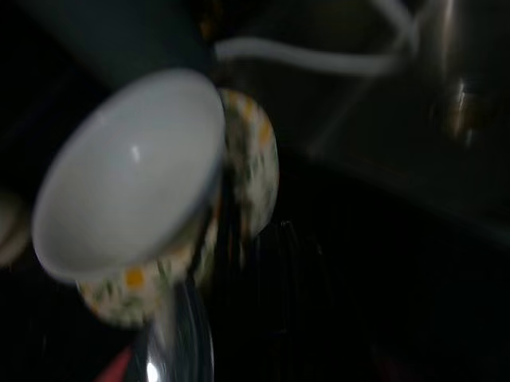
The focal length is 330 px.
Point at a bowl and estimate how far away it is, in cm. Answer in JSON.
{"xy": [131, 171], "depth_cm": 26.3}
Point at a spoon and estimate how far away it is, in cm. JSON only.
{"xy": [179, 341], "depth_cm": 13.5}
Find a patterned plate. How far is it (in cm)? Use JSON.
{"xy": [255, 171], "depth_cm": 23.0}
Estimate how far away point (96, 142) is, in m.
0.26
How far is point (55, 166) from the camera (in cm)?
25.1
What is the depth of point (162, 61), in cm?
29.9
